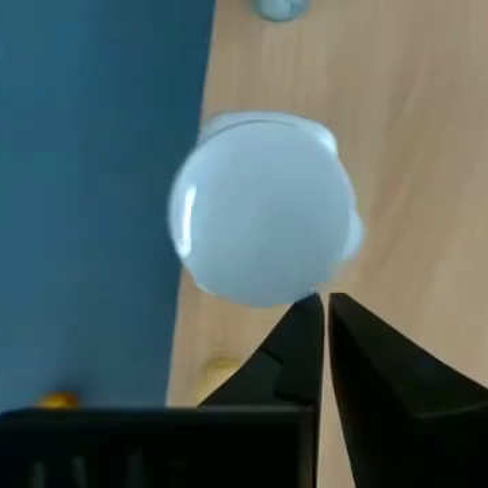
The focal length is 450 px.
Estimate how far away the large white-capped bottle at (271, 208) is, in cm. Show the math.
Real size ≈ 3.9 cm
Endpoints: (168, 208), (355, 208)
Size in the image = 355 − 168 = 187 px
Distance = focal length × real size ÷ size in the image = 450 × 3.9 ÷ 187 = 9.4 cm
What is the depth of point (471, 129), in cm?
18.0
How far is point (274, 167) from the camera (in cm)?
9.1
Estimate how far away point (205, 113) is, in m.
0.170
